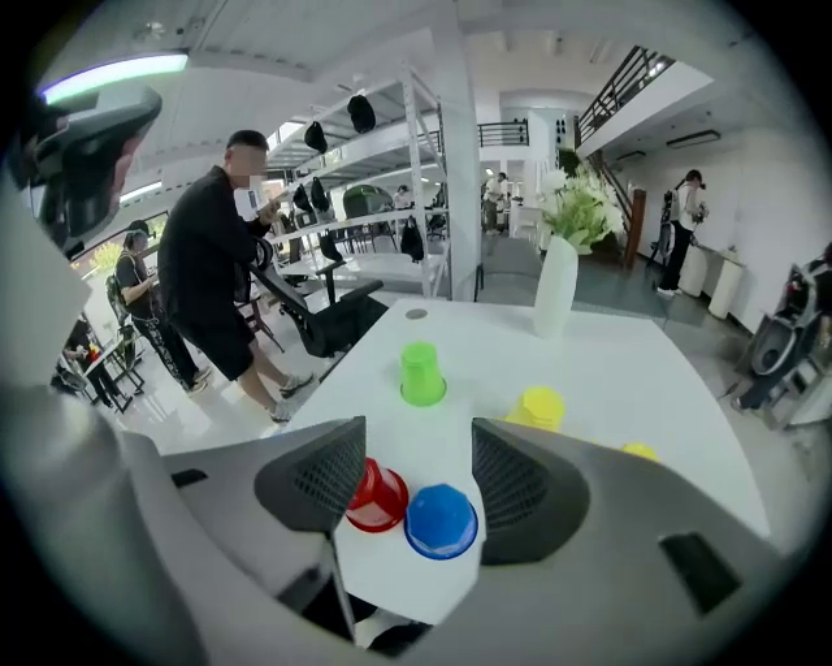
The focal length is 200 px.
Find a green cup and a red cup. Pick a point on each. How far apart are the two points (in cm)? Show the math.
Green cup: at (420, 372), depth ~ 25.8 cm
Red cup: at (376, 494), depth ~ 13.0 cm
Difference in the image plane ~ 8.5 cm
Depth difference = 25.8 - 13.0 = 12.8 cm
Total distance = sqrt(difference in the image plane**2 + depth difference**2) = sqrt(8.5**2 + 12.8**2) = 15.4 cm
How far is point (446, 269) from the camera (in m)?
1.81
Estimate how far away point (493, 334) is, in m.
0.41
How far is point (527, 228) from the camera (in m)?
2.90
